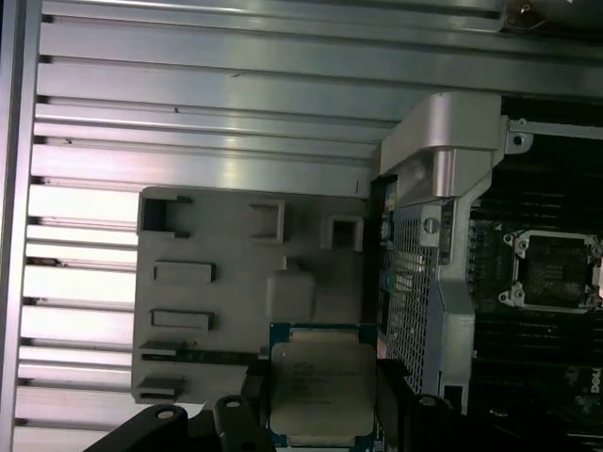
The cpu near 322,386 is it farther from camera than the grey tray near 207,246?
No.
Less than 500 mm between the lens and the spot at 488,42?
Yes.
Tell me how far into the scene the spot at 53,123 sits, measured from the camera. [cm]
35.8 cm.
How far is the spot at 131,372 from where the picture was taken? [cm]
35.4 cm.
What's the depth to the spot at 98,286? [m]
0.359 m.
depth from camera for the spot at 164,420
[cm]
9.9 cm.
